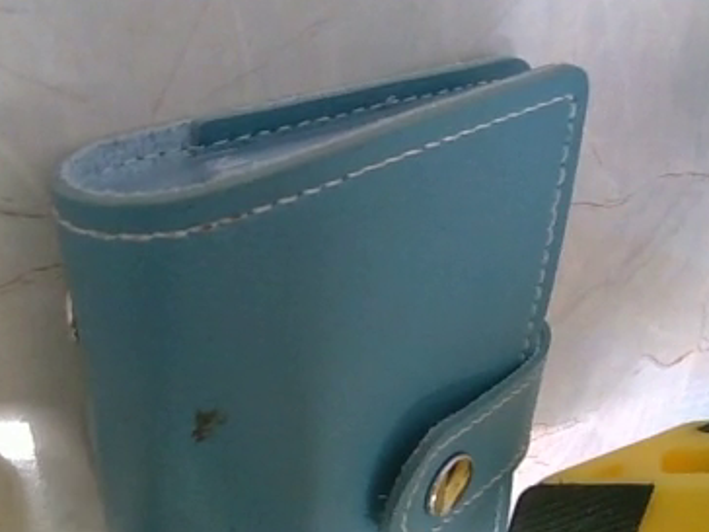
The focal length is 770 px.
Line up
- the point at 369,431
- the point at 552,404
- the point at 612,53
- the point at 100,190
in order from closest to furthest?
1. the point at 100,190
2. the point at 369,431
3. the point at 612,53
4. the point at 552,404

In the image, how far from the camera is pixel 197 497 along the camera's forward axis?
0.078 m

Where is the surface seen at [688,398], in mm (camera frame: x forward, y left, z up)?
(234, -96, -39)

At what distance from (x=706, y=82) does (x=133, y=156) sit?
13.2 cm

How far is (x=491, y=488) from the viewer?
0.123 meters

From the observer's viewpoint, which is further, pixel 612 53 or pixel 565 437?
pixel 565 437

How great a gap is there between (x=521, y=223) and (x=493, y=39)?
0.032 m

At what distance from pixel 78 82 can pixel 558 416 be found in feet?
0.452

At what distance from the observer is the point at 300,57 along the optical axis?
96 mm

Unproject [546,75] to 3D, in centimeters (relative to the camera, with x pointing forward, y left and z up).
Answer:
(9.7, -2.2, 2.2)

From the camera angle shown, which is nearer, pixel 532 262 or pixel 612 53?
pixel 532 262

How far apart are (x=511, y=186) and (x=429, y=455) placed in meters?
0.035

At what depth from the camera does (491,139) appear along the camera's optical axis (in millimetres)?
92

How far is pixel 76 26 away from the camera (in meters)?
0.075

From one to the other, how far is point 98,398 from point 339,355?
27 mm

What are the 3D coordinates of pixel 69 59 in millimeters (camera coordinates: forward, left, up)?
(75, 28, 21)

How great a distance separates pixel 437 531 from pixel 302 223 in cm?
6.2

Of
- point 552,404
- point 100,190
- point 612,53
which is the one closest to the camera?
point 100,190

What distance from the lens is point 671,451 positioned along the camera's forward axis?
144 millimetres

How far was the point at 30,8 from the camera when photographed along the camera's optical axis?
0.071 meters

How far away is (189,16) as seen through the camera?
84mm

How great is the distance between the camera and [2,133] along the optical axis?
0.073m
